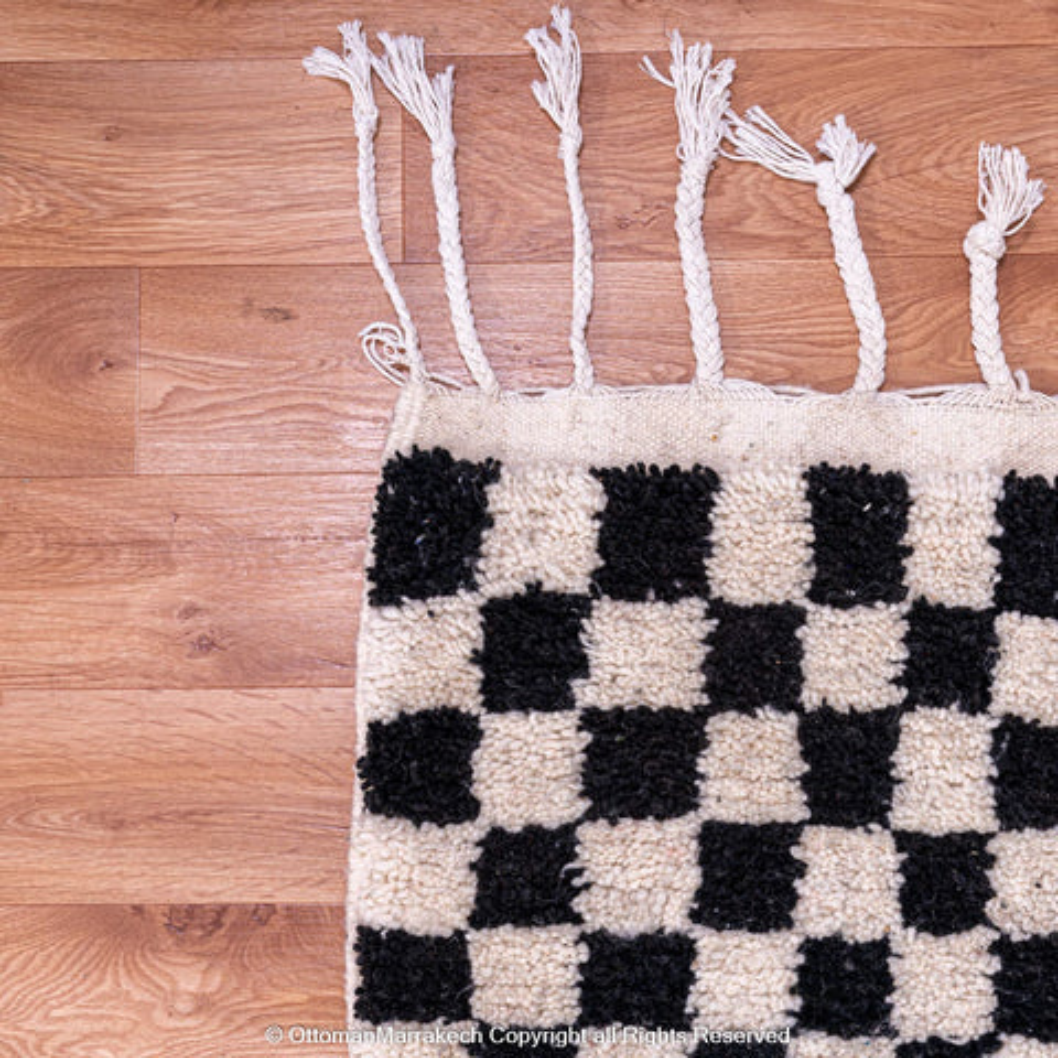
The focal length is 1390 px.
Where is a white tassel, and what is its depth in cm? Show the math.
Location: (569, 153)
Opposite edges: (556, 7), (587, 386)
Span in pixels = √((587 - 556)² + (386 - 7)²) = 380 px
Physical span ≈ 16.5 cm
Distance from the camera = focal length · physical span / span in pixels = 1390 · 16.5 / 380 = 60.4 cm
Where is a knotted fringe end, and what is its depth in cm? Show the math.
Location: (369, 186)
Opposite edges: (338, 27), (404, 380)
Span in pixels = √((404 - 338)² + (380 - 27)²) = 359 px
Physical span ≈ 15.7 cm
Distance from the camera = focal length · physical span / span in pixels = 1390 · 15.7 / 359 = 60.8 cm
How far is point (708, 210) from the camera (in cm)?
61.8
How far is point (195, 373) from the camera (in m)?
0.618
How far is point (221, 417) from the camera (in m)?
0.617
